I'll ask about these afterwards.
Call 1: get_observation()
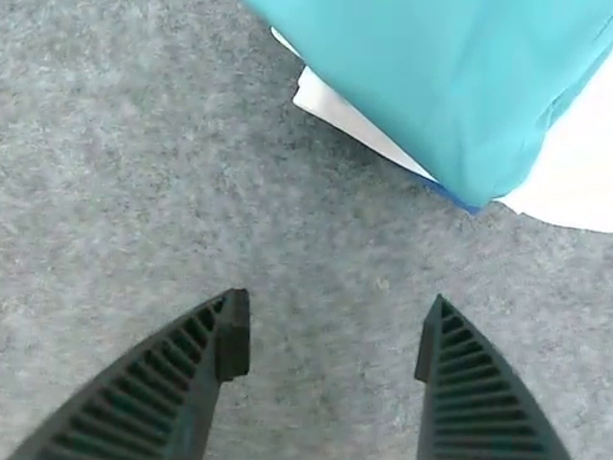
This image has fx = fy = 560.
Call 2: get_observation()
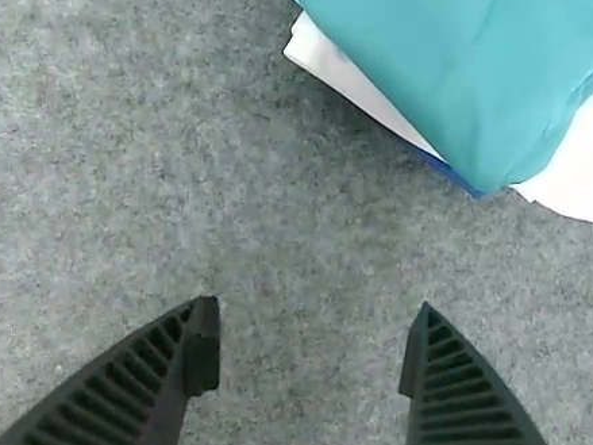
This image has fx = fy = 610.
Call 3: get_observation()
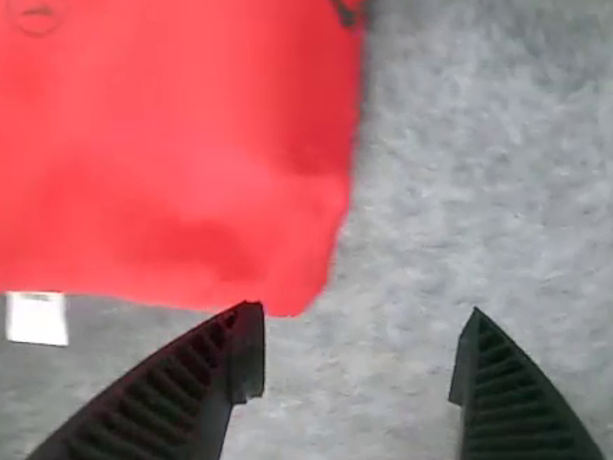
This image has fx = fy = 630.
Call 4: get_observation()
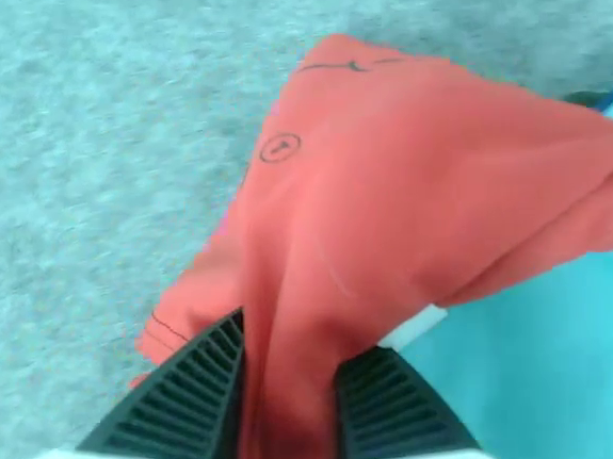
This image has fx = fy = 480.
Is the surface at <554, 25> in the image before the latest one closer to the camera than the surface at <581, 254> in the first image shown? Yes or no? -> yes
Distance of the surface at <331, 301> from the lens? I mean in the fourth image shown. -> roughly 10.3 cm
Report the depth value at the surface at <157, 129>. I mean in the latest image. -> roughly 26.8 cm
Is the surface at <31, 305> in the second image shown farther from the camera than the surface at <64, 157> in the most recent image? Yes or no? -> no
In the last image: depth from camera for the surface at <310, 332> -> roughly 10.4 cm
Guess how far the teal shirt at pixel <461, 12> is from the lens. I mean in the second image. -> roughly 20.0 cm
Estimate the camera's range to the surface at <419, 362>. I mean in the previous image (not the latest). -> roughly 21.0 cm
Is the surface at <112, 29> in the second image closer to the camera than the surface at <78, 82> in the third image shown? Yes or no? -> no
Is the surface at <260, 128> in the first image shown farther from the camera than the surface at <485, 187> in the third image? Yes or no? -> yes
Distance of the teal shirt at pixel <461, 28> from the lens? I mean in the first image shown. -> roughly 21.5 cm
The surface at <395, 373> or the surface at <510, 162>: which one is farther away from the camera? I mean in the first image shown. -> the surface at <395, 373>
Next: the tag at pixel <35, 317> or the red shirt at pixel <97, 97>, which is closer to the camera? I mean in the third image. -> the red shirt
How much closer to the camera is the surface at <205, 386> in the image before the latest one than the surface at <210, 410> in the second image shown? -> 14.2 cm
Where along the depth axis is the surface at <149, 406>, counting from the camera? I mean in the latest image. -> roughly 9.0 cm
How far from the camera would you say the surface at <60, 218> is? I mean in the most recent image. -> roughly 26.7 cm
